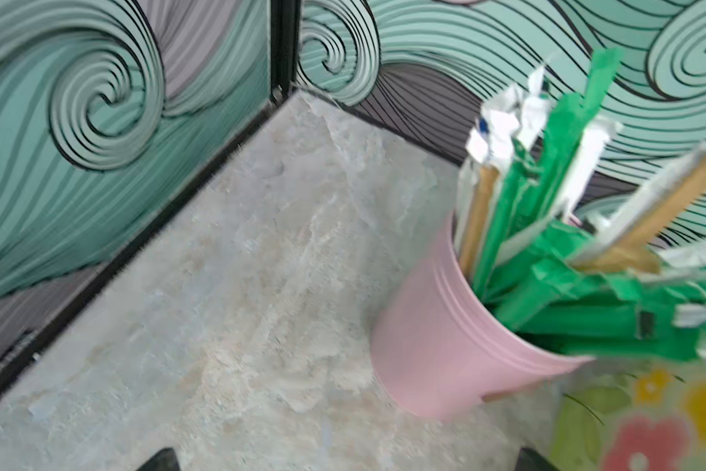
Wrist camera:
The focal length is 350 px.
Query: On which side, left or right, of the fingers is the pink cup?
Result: right
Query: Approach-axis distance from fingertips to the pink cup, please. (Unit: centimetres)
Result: 9.8
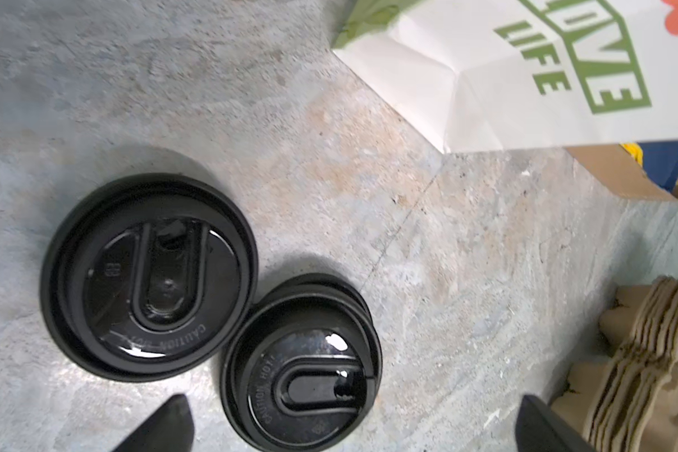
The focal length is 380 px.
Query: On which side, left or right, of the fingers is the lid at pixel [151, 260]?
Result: left
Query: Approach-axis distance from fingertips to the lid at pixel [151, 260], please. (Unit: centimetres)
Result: 7.2
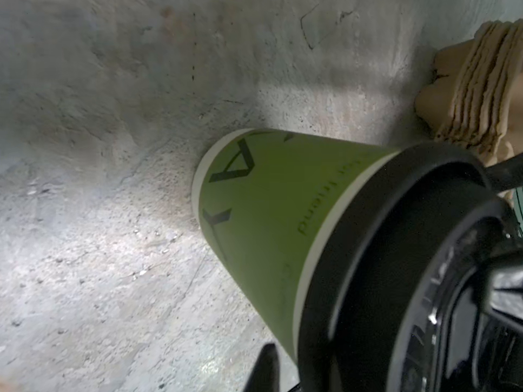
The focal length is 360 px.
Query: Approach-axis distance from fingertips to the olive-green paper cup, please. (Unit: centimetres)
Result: 4.8
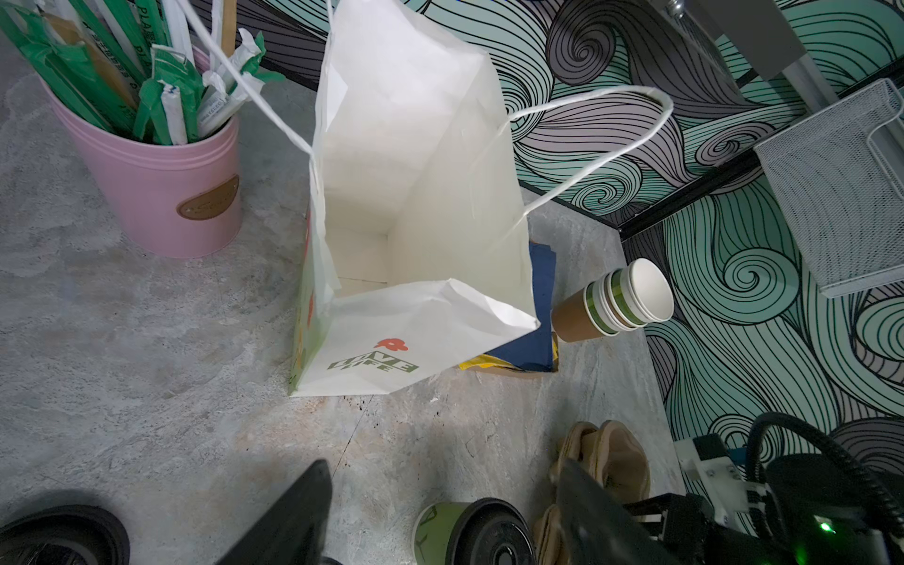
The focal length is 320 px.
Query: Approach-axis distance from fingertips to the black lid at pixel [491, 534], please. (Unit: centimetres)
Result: 8.8
